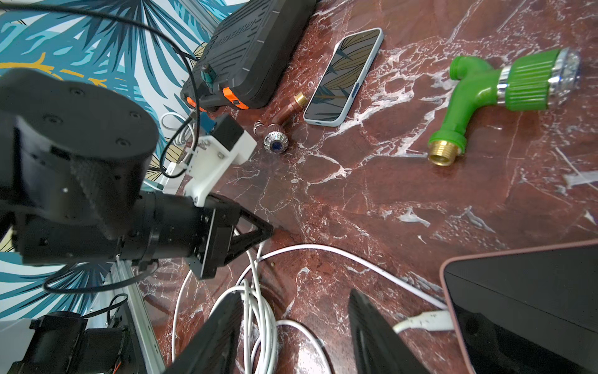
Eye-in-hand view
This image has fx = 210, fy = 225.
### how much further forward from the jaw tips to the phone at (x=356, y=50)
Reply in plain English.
Still 0.303 m.

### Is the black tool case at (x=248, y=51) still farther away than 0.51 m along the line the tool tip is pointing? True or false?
false

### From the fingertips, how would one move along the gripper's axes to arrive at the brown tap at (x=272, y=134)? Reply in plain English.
Looks like 0.034 m left, 0.009 m up and 0.252 m forward.

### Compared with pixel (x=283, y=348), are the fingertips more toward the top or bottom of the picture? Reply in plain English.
The fingertips are nearer the top of the picture than pixel (x=283, y=348).

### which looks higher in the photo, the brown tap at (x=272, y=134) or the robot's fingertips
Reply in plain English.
The brown tap at (x=272, y=134) is higher in the photo.

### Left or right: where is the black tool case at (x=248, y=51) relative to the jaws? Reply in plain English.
Left, I think.

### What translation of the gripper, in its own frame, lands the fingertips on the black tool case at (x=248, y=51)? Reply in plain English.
In the gripper frame, the offset from the fingertips to the black tool case at (x=248, y=51) is 0.091 m left, 0.120 m up and 0.398 m forward.

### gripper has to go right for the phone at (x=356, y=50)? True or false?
true

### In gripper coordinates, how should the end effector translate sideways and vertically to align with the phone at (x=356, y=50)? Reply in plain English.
The alignment correction needed for the phone at (x=356, y=50) in gripper coordinates is 0.090 m right and 0.115 m up.

